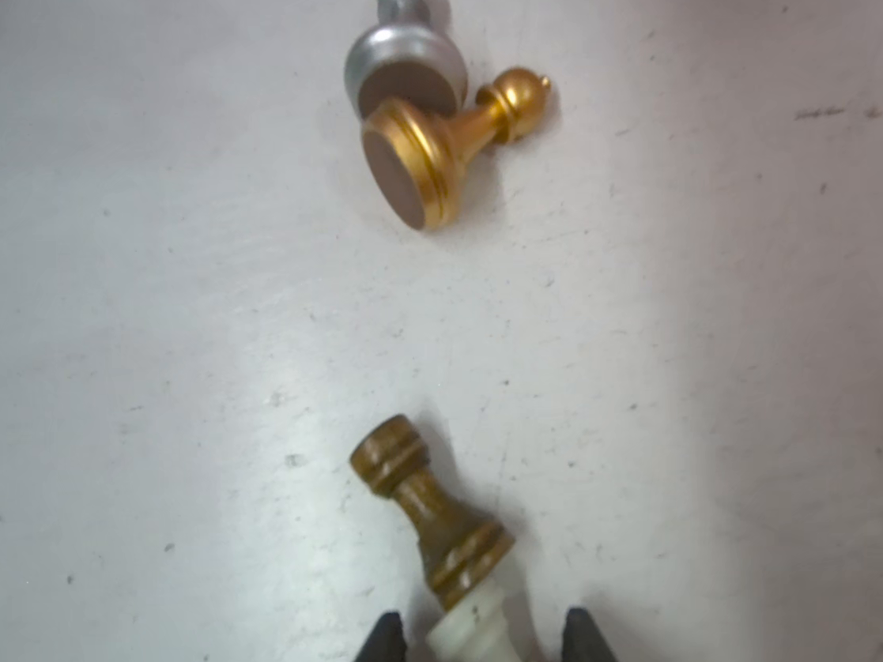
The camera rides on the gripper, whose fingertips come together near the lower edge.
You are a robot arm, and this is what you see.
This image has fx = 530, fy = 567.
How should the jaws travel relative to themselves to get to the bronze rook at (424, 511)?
Left 1.2 centimeters / up 2.0 centimeters / forward 0.9 centimeters.
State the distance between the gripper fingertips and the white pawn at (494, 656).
About 0.6 centimeters.
